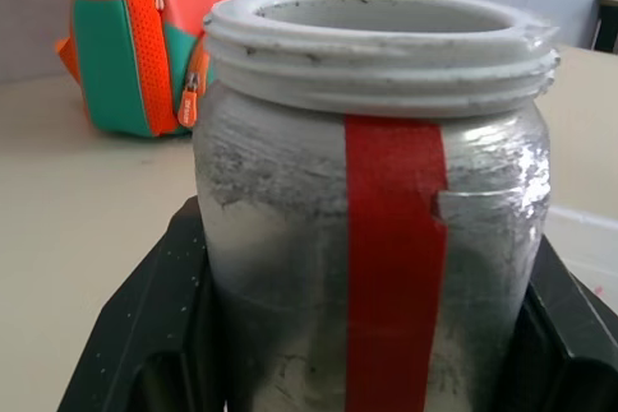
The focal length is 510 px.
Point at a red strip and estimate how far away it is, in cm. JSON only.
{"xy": [397, 172], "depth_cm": 5.5}
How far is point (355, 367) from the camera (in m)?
0.06
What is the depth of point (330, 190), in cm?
5.5
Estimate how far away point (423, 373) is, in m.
0.06
